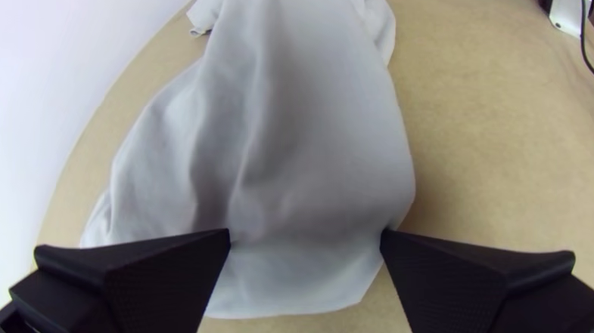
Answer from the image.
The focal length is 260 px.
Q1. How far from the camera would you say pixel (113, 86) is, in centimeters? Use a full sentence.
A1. Pixel (113, 86) lies at roughly 38.1 centimeters from the camera.

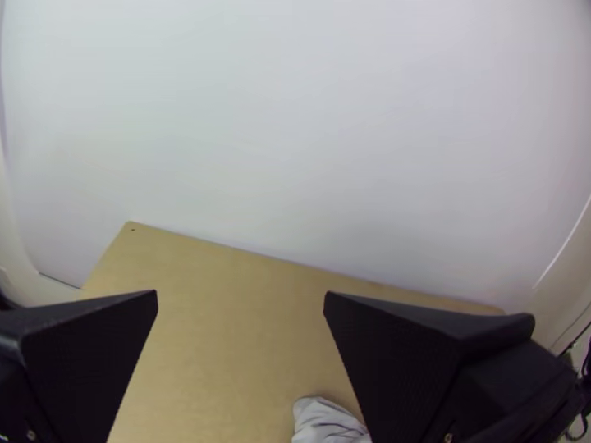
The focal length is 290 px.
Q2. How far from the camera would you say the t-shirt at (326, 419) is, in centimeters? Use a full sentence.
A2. The t-shirt at (326, 419) lies at roughly 33.0 centimeters from the camera.

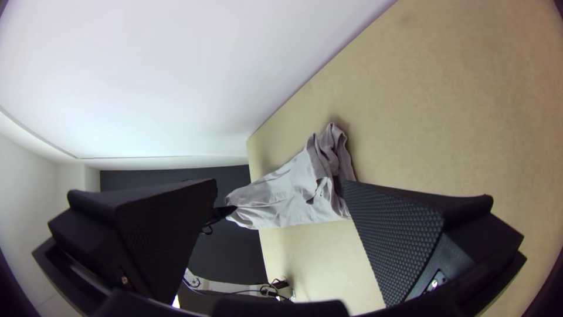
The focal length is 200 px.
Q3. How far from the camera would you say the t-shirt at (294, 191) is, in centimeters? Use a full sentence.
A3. The t-shirt at (294, 191) lies at roughly 56.2 centimeters from the camera.

